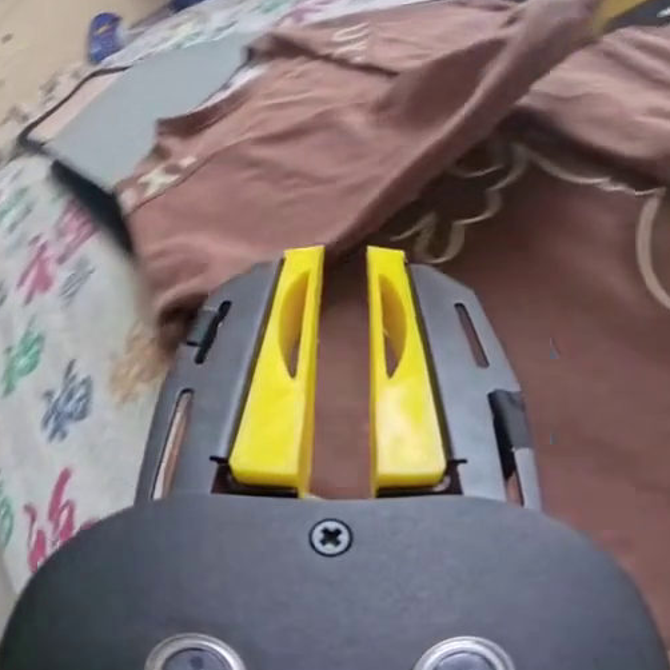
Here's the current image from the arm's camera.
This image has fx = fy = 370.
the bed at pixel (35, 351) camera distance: 48.7 centimeters
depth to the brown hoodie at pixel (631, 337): 22.9 centimeters
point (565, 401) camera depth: 23.7 centimeters
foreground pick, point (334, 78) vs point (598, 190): point (598, 190)
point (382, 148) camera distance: 36.4 centimeters
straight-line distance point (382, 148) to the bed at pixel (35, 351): 58.7 centimeters
